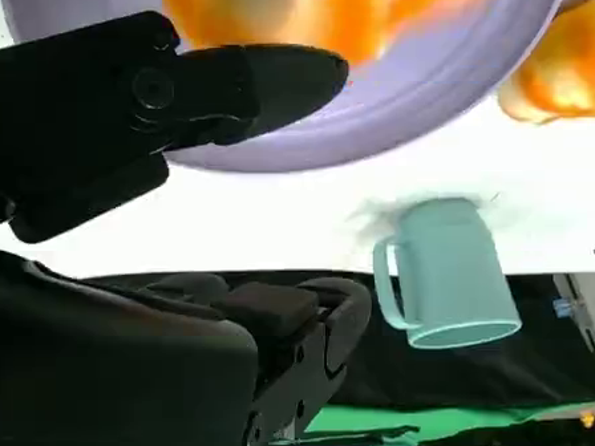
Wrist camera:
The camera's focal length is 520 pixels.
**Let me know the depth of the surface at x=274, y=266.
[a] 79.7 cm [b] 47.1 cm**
b

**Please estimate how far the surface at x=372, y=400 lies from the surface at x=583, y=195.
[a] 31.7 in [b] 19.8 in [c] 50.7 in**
b

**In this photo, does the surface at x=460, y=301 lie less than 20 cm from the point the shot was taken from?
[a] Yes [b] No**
b

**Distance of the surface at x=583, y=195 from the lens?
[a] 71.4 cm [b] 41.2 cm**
b

